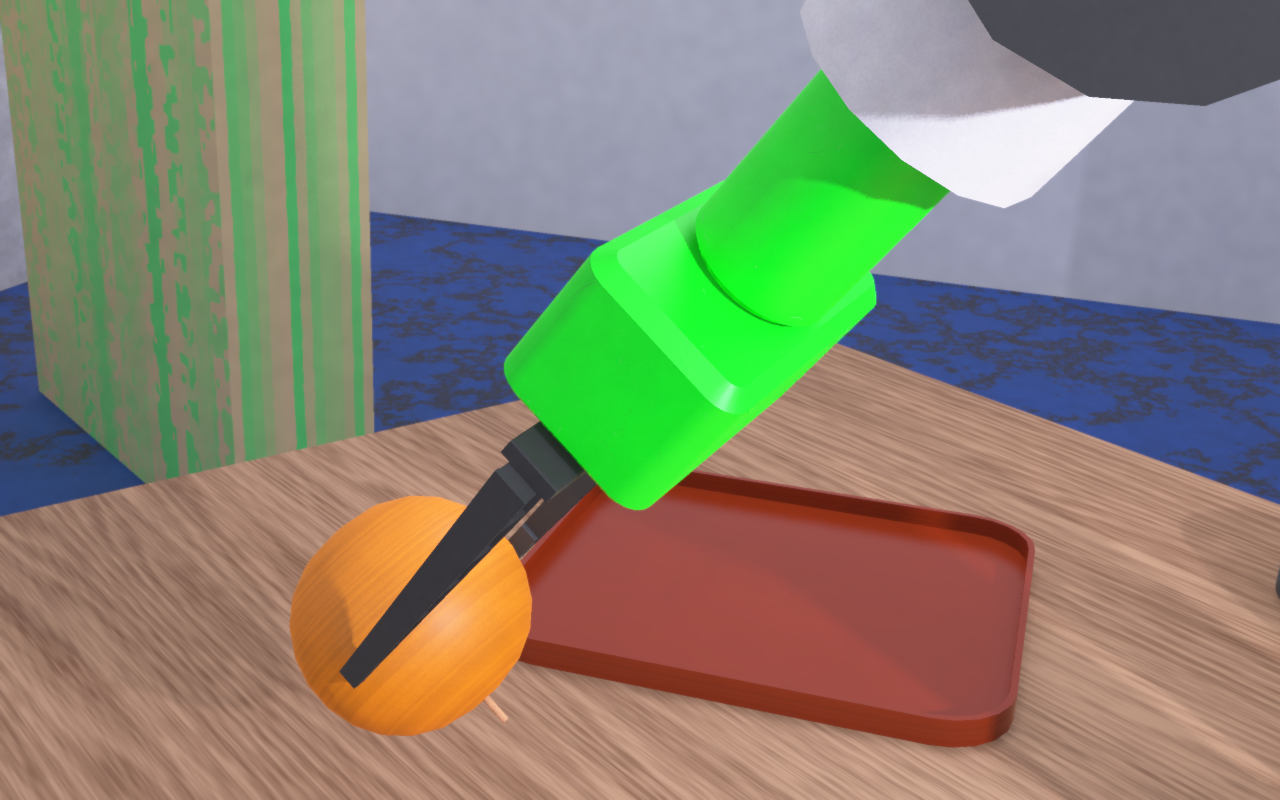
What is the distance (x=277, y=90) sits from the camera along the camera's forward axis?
6.239ft

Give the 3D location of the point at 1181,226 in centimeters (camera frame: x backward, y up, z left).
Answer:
(-351.3, 42.0, -131.2)

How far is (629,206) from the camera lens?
12.956 ft

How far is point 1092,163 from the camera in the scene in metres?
3.532

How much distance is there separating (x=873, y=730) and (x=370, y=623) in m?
0.234

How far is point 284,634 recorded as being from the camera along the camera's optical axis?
643 millimetres

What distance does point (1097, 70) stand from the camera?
259 mm

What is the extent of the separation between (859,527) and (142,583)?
1.184ft

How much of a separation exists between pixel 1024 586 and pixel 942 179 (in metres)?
0.422

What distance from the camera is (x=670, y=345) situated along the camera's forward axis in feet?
1.109

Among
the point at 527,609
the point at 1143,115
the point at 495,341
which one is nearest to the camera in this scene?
the point at 527,609

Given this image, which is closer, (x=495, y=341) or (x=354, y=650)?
(x=354, y=650)

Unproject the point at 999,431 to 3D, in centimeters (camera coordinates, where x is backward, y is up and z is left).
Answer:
(-92.0, -2.0, -22.8)

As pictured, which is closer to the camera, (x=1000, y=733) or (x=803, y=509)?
(x=1000, y=733)

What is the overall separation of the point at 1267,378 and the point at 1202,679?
2.707m

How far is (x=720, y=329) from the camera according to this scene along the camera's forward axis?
34.8 cm

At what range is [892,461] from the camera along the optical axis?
86.5 centimetres
